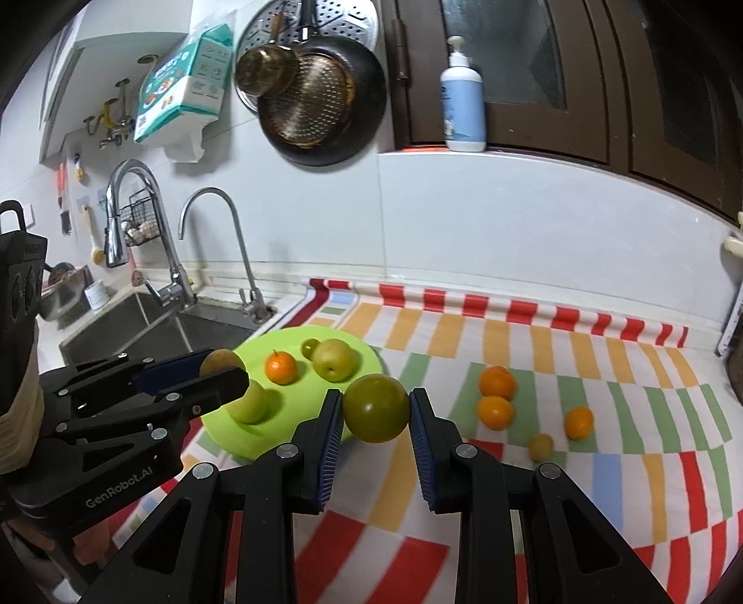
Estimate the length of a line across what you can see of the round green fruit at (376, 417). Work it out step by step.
Actual size ≈ 2.9 cm
Opposite edges: (376, 373), (376, 443)
Size in pixels = 443 - 373 = 70 px
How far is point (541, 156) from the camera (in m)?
0.336
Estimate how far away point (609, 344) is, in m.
0.335
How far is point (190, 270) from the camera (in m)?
0.670
